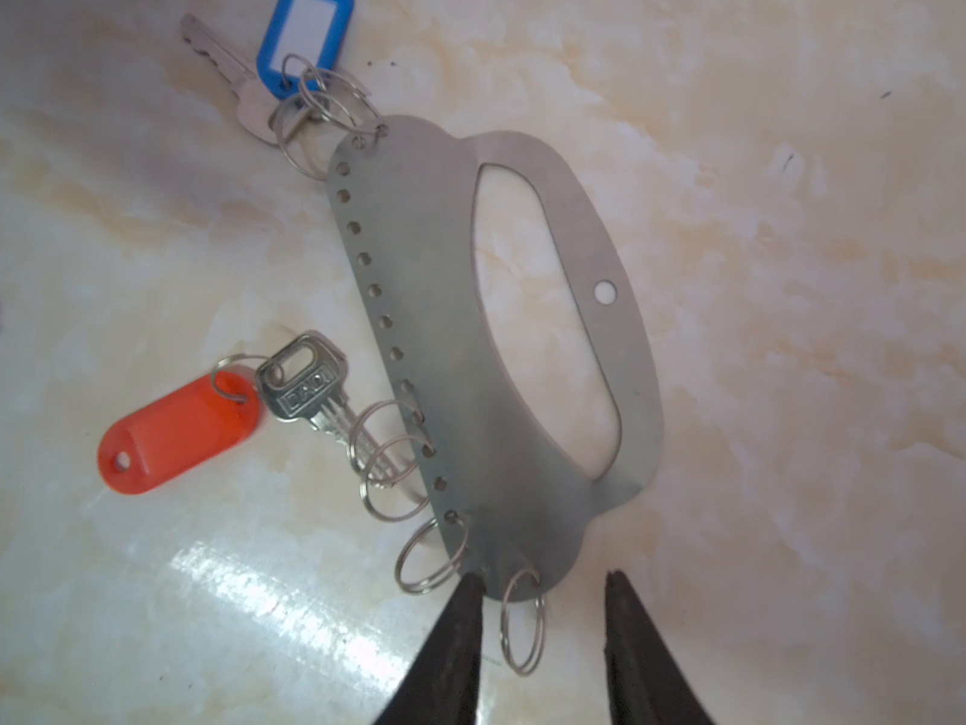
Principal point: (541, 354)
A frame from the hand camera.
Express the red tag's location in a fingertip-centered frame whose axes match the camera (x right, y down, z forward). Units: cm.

-10.5, -3.3, 2.8

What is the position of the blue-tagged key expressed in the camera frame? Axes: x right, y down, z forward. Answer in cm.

-7.9, -10.9, 13.9

